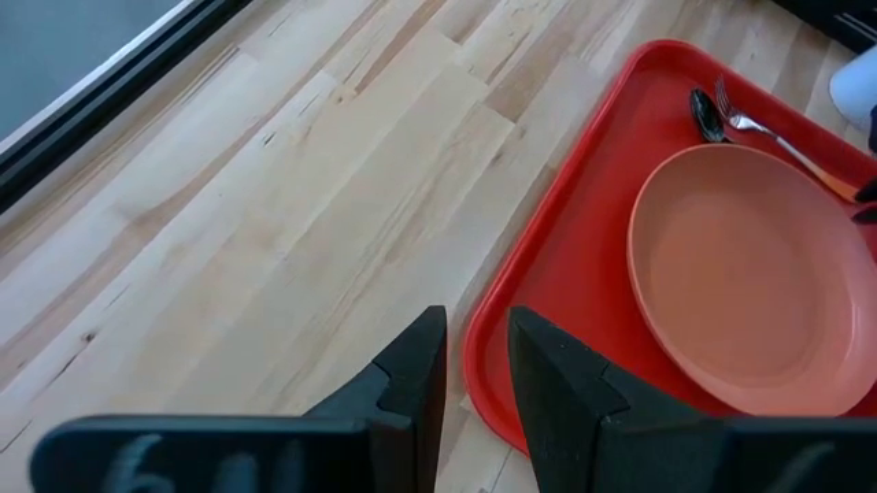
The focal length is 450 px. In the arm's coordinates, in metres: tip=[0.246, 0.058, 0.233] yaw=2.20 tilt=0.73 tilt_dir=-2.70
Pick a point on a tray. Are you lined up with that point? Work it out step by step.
Tray: pixel (562, 275)
Spot straight below the gripper: (401, 389)
Gap right in the image ≈ 0.137 m
Gap up in the image ≈ 0.097 m
Image right, in the arm's axes = (cos(yaw), sin(yaw)) = (cos(2.20), sin(2.20)) = (-0.589, 0.808)
Image up, in the arm's axes = (-sin(yaw), cos(yaw)) = (-0.808, -0.589)
Move = gap right × image right + gap up × image up = 0.137 × (-0.589, 0.808) + 0.097 × (-0.808, -0.589) = (-0.159, 0.054) m
New position = tip + move = (0.246, 0.058) + (-0.159, 0.054) = (0.087, 0.112) m
Length of the move = √((-0.159)² + 0.054²) = 0.168 m
Lined up (within 0.02 m)? 0.168 ≥ 0.02, so no
